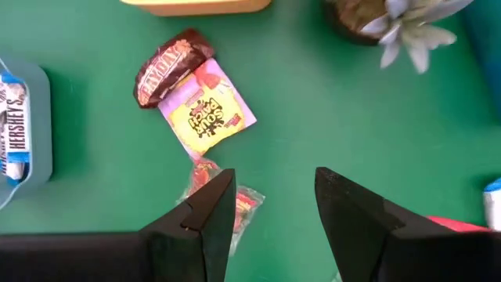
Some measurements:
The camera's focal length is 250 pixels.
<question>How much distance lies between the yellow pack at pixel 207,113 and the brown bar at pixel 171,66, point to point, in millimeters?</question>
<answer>About 57 mm.</answer>
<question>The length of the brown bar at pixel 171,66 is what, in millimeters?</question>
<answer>About 93 mm.</answer>
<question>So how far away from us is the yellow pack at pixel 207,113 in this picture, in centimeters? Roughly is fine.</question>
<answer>About 27 cm.</answer>
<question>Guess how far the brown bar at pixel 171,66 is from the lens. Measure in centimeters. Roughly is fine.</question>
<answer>About 25 cm.</answer>
